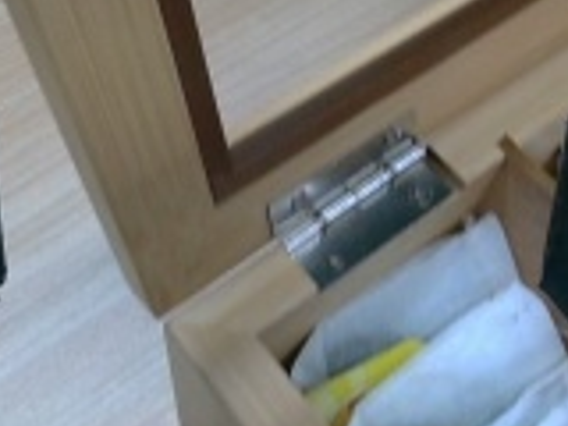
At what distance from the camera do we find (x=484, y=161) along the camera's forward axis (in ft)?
0.530

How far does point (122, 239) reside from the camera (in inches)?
4.98

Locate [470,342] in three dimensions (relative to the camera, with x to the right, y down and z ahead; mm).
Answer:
(39, 27, 168)

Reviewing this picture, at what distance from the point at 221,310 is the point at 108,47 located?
56mm

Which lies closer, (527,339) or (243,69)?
(527,339)

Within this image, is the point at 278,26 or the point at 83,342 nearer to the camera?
the point at 83,342

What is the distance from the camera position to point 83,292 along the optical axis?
0.219 m

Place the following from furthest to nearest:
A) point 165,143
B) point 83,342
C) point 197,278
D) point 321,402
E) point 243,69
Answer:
point 243,69
point 83,342
point 321,402
point 197,278
point 165,143

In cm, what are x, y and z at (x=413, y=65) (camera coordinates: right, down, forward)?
(2.5, -2.9, 15.3)

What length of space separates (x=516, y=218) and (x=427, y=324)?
0.098 ft

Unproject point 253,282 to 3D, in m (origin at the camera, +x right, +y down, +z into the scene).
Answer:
(-0.006, 0.013, 0.145)

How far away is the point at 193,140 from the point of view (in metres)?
0.123

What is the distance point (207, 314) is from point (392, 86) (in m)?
0.056

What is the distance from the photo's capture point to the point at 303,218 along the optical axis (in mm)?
150

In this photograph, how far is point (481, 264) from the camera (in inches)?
6.84

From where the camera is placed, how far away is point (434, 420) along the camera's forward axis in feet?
0.545

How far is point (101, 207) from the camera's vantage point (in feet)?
0.410

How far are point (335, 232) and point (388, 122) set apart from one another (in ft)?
0.079

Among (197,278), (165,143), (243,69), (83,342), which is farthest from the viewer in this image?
(243,69)

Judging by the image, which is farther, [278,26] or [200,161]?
[278,26]

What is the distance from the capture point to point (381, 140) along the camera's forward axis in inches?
6.10

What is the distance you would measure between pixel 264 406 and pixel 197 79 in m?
0.057
